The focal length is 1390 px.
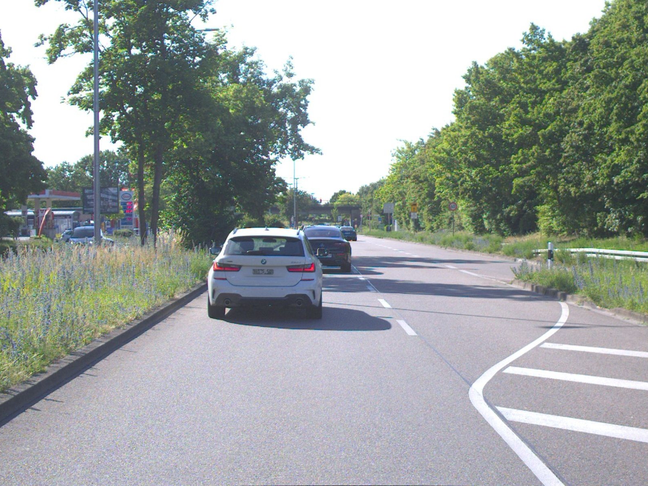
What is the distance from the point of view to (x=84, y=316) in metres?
16.8

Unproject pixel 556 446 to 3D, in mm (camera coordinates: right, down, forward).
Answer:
(1580, 1376, 9430)

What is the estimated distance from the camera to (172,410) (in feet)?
37.0

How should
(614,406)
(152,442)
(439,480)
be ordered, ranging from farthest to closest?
(614,406), (152,442), (439,480)

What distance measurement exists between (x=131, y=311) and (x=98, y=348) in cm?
415

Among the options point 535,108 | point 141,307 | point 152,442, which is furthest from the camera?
point 535,108

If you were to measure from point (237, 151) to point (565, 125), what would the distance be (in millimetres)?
20571

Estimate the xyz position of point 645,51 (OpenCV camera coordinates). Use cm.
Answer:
(1238, -733, 5323)

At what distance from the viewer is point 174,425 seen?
34.5 feet

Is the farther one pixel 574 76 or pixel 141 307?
pixel 574 76

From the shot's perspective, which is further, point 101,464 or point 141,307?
point 141,307

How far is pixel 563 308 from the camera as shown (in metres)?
25.1

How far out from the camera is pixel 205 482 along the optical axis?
26.7 feet

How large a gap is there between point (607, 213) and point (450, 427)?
191ft

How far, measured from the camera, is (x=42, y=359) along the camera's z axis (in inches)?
517

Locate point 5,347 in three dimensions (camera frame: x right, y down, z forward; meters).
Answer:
(-2.94, 0.96, 12.85)

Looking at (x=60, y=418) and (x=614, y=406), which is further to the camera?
(x=614, y=406)

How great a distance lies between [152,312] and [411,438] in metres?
11.2

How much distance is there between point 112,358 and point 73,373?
2.16 metres

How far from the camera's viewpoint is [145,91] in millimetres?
43117

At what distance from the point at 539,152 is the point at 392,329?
53.4m

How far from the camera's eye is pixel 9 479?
8.31 m

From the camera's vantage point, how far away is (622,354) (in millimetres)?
16528
